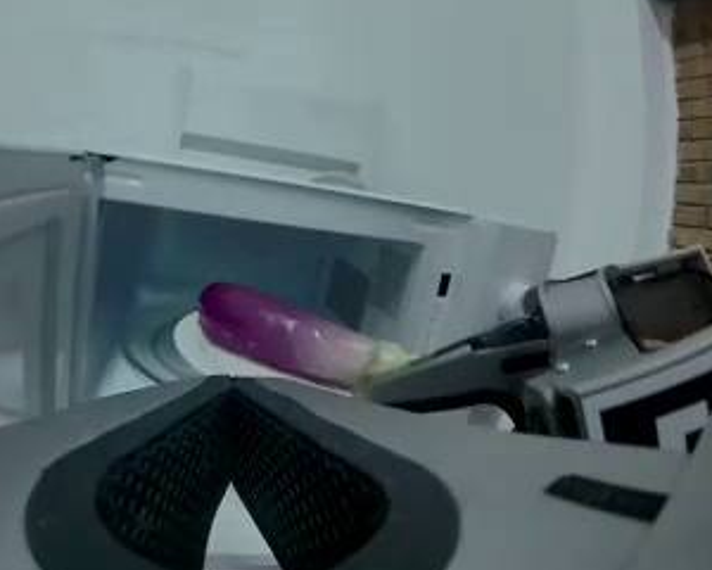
<question>The point at (304,371) — depth? [mm]</question>
<answer>It's roughly 240 millimetres from the lens.</answer>
<question>Not the pixel distance, the real one: how far is the point at (350,245) from the point at (442,70)? [mm]</question>
<answer>I'd say 461 millimetres.</answer>
<question>What's the range from the camera to the point at (442,70)? [mm]</question>
<answer>Around 669 millimetres.</answer>
<question>The point at (304,371) to the point at (105,55), how far? [mm]</question>
<answer>About 555 millimetres apart.</answer>
<question>For this image, determine the depth of the point at (350,245). [mm]</question>
<answer>Maybe 476 millimetres.</answer>
<question>What's the distance to the point at (105,55) from the camera position? [mm]</question>
<answer>387 millimetres, roughly.</answer>
<question>What's the camera depth reading for the point at (456,153)? [mm]</question>
<answer>The depth is 728 millimetres.</answer>
